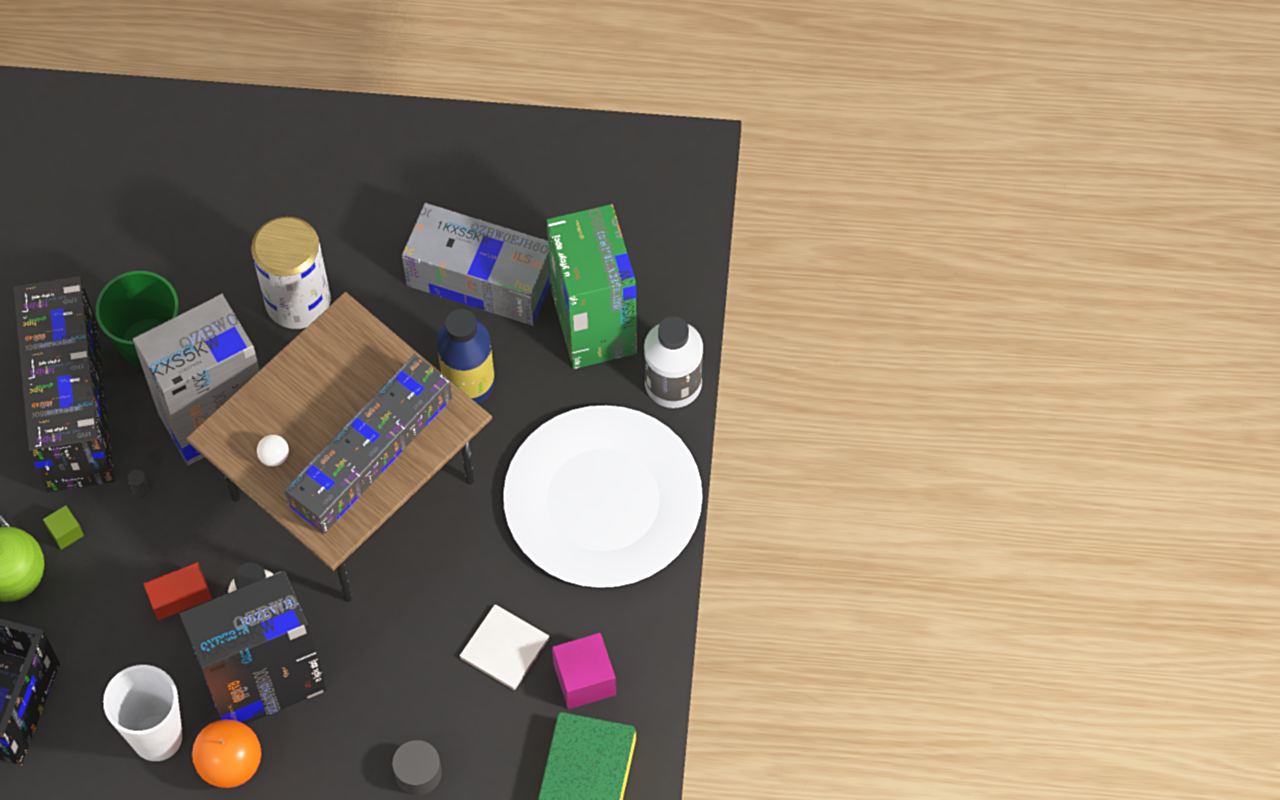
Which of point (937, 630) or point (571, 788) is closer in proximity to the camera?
point (571, 788)

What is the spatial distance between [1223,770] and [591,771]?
1.050m

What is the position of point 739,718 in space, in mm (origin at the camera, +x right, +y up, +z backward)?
(118, -377, -3684)

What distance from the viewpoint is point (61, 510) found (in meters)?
3.026

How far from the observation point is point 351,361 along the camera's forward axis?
9.711ft

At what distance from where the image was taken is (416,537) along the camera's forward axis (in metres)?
3.039

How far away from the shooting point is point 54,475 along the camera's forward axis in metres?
3.030

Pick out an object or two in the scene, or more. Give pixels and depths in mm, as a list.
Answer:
- ball (272, 450): 2889 mm

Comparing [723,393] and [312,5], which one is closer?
[723,393]

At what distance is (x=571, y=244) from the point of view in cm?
300.0

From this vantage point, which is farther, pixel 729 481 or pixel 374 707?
pixel 729 481

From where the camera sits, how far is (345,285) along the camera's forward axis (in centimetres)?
316.0

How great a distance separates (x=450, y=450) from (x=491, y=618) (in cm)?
18.2

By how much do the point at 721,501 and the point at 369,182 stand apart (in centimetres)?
78.6

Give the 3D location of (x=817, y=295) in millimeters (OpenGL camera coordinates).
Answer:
(224, 132, -3927)

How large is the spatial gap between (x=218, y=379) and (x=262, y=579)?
0.752 ft

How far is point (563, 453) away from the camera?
306.9 centimetres

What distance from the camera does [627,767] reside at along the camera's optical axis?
9.548 ft
